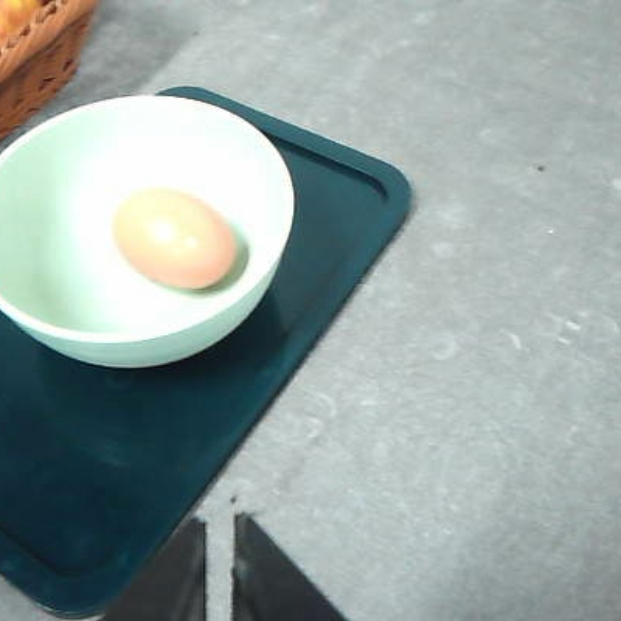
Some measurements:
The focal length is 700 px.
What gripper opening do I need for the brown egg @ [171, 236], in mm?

56 mm

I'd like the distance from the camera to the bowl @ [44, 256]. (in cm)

32.1 cm

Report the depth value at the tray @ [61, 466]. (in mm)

292 mm

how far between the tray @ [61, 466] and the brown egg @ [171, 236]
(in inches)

4.2 in

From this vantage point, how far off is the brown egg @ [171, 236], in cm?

29.5 cm

